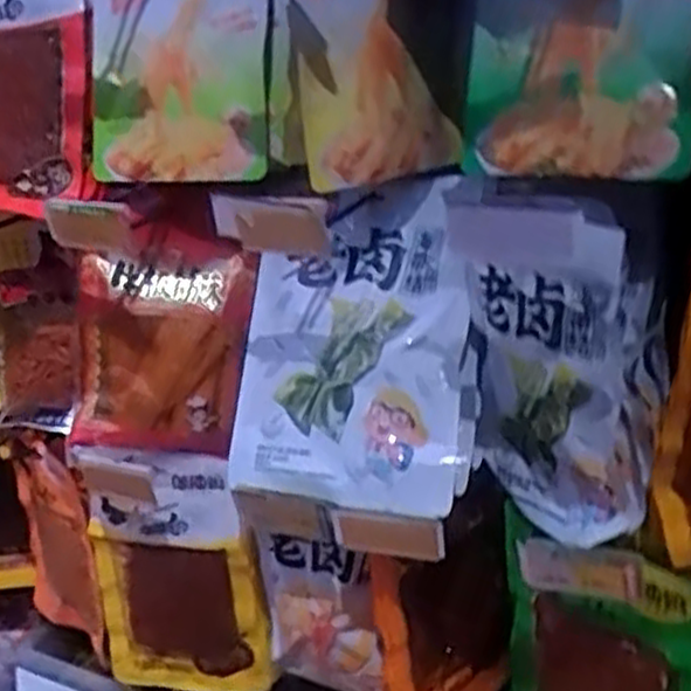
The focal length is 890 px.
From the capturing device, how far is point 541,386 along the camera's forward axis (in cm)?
67.8

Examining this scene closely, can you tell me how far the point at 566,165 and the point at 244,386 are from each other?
0.345 metres

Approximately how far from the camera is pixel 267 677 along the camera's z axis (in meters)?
0.975

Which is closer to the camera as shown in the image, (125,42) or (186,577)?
(125,42)

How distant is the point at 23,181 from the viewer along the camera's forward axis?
0.837 m

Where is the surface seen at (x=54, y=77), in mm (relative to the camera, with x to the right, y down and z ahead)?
(-278, -256, 830)

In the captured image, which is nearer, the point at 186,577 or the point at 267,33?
the point at 267,33

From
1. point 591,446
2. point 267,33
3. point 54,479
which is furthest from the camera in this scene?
point 54,479

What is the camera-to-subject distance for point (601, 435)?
2.151 feet

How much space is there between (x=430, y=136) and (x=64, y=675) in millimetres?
873

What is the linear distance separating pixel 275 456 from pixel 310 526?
0.215ft

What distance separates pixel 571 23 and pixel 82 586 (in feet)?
2.512

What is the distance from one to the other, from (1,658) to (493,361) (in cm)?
89.2

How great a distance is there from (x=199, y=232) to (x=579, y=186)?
0.398 meters

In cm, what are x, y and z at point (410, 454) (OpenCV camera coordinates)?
(5.2, 8.7, 72.6)

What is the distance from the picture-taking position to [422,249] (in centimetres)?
76.2

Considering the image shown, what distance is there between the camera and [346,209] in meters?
0.812

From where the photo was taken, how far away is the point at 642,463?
2.406ft

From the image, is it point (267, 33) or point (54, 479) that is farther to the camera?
point (54, 479)

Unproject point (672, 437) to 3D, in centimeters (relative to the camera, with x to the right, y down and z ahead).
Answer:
(23.5, 6.6, 66.0)

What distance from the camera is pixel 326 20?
2.230 feet

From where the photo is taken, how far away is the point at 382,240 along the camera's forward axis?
31.07 inches

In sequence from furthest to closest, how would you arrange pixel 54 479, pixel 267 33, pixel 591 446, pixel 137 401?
pixel 54 479
pixel 137 401
pixel 267 33
pixel 591 446
